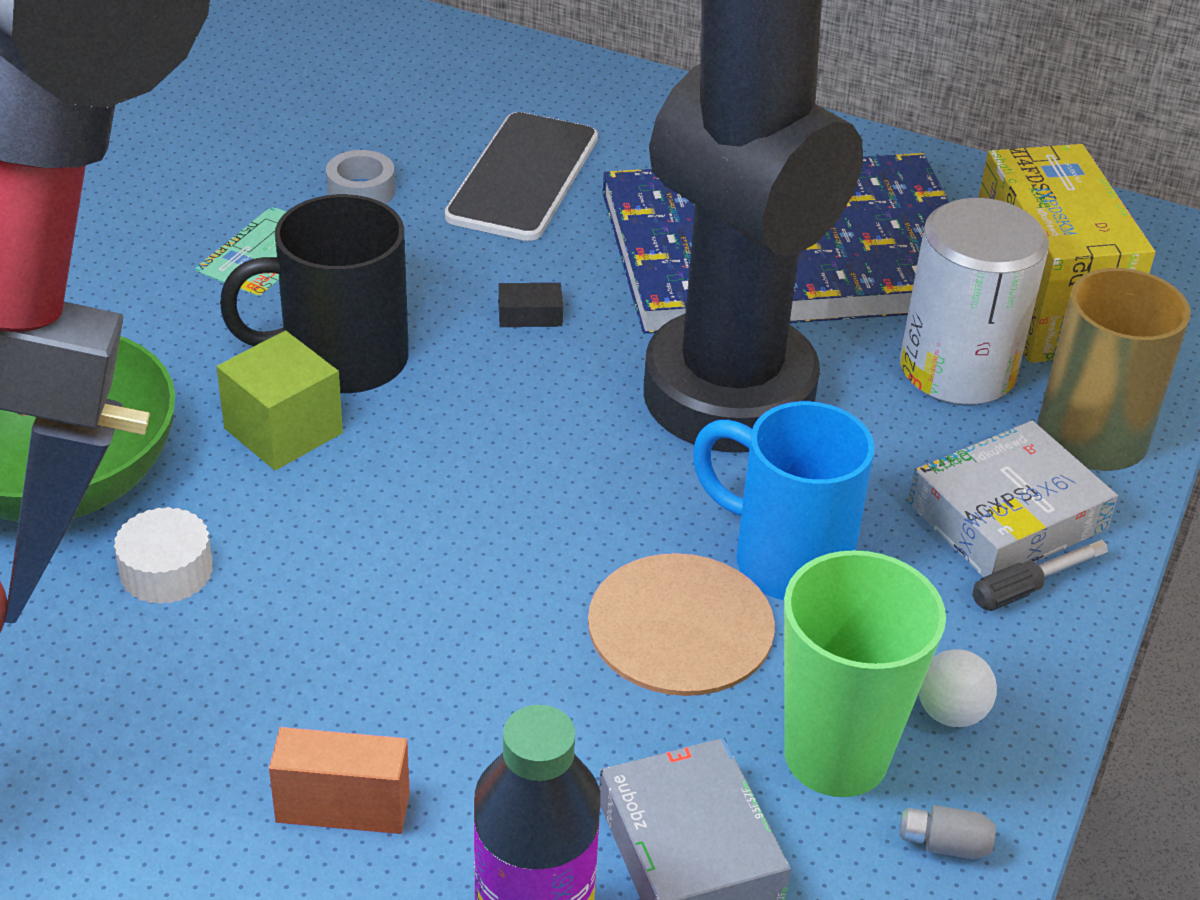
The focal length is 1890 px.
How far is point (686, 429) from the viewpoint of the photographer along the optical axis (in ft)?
3.690

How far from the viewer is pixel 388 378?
1.165m

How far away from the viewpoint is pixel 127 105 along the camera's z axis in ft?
4.558

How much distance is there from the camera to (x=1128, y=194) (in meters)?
1.354

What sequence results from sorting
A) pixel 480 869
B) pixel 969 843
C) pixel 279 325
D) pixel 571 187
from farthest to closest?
pixel 571 187, pixel 279 325, pixel 969 843, pixel 480 869

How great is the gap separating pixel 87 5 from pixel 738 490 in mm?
551

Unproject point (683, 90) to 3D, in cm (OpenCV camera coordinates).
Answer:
(4.6, -19.7, 103.4)

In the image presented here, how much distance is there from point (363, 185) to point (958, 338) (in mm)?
425

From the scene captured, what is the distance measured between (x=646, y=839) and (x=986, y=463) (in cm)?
33.6

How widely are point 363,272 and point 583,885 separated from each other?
16.65 inches

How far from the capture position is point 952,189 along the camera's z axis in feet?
4.430

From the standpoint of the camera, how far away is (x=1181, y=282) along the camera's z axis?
1.277 metres

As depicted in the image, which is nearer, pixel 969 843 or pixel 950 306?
pixel 969 843

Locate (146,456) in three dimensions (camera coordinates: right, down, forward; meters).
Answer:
(-0.249, 0.004, 1.035)

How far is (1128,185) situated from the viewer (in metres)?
1.445

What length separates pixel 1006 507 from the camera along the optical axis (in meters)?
1.063

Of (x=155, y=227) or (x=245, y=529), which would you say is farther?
(x=155, y=227)
